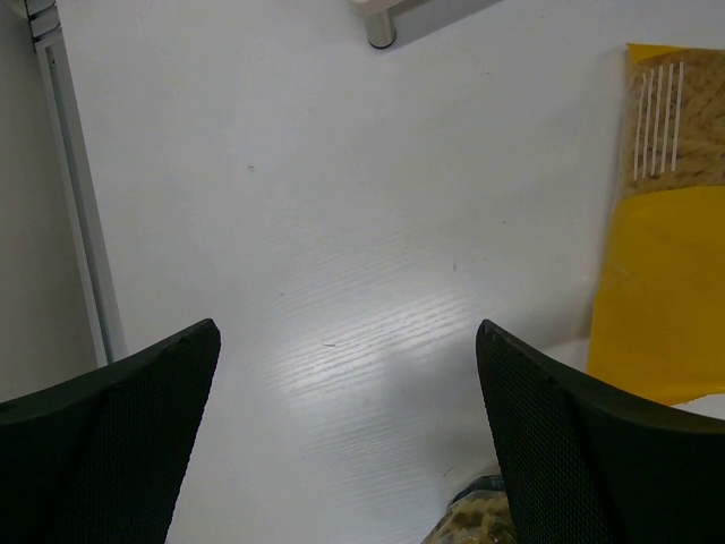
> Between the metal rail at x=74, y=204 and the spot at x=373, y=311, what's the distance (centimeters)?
32 cm.
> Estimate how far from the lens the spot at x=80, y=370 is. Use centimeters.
41 cm.
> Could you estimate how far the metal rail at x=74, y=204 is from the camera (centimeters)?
44 cm.
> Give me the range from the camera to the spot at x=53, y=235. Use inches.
17 in.
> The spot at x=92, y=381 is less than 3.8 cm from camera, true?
Nope.
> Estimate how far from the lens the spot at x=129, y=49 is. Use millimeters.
439 mm.
